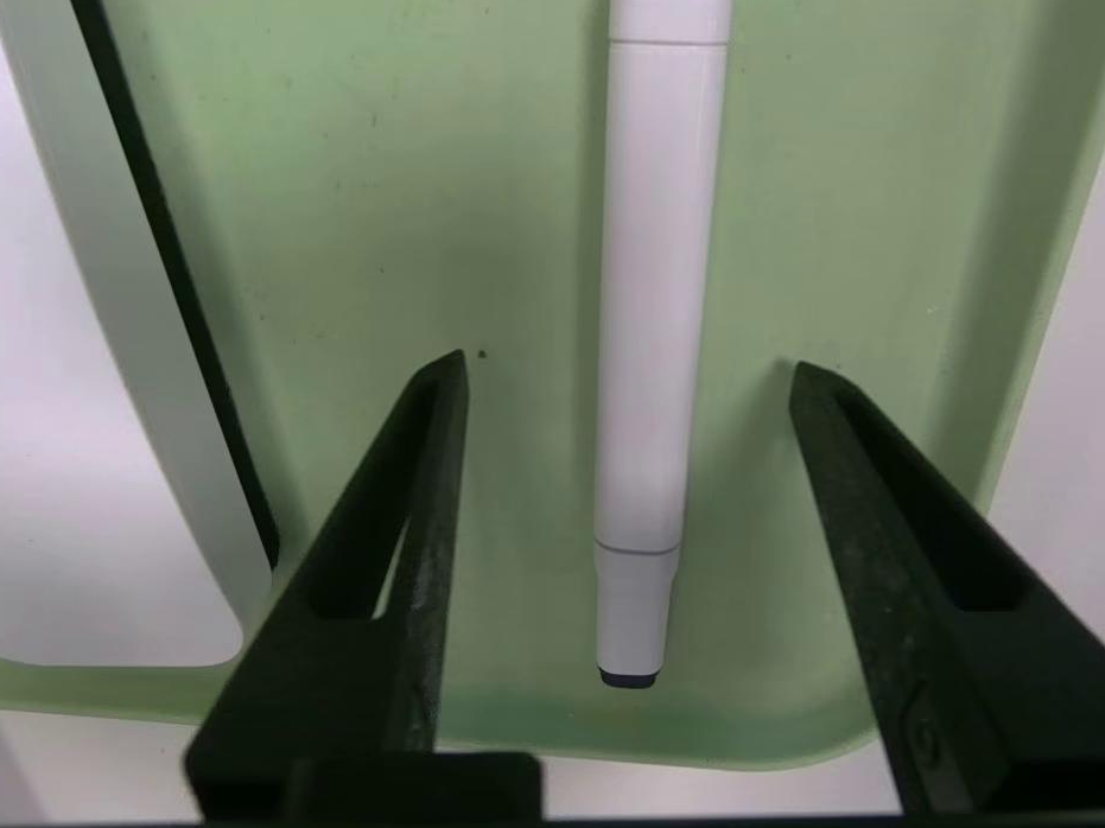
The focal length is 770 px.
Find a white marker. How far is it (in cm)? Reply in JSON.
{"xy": [672, 12], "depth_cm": 9.7}
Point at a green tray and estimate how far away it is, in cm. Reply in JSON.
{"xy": [370, 110], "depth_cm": 11.6}
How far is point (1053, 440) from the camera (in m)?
0.132
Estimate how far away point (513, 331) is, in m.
0.130
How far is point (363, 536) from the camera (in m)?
0.097
